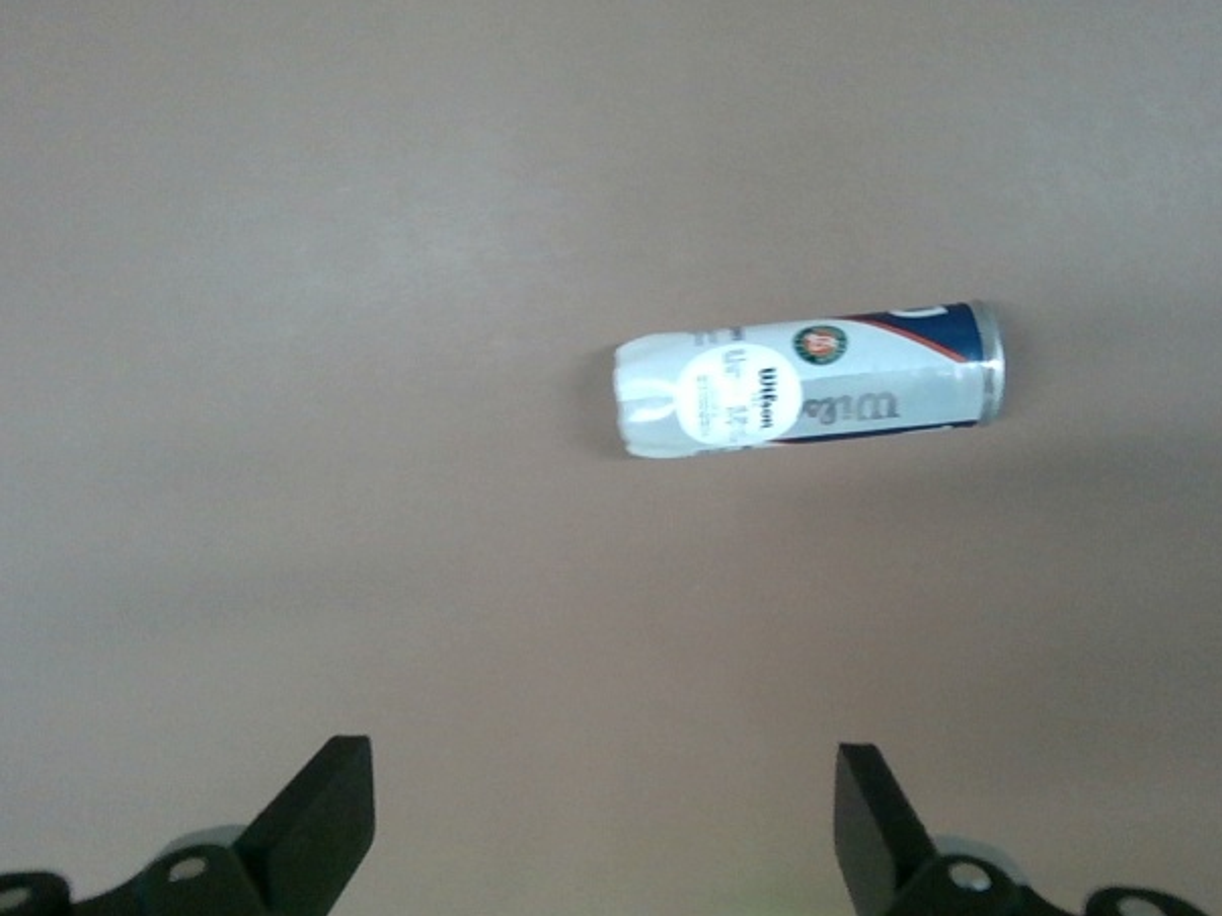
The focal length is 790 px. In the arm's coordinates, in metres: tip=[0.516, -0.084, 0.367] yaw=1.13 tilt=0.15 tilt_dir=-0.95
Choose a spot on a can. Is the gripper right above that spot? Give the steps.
Can: pixel (809, 379)
Spot straight below the gripper: (679, 464)
Error right in the picture ≈ 0.076 m
Error up in the picture ≈ 0.061 m
Picture right, in the arm's axes = (cos(yaw), sin(yaw)) = (cos(1.13), sin(1.13)) = (0.427, 0.904)
Picture up, in the arm's axes = (-sin(yaw), cos(yaw)) = (-0.904, 0.427)
Move = error right * picture right + error up * picture up = 0.076 * (0.427, 0.904) + 0.061 * (-0.904, 0.427) = (-0.023, 0.095) m
Target = tip + move = (0.516, -0.084) + (-0.023, 0.095) = (0.493, 0.011) m
Length of the move = sqrt((-0.023)^2 + 0.095^2) = 0.098 m
Lined up (within 0.02 m)? 0.098 >= 0.02, so no
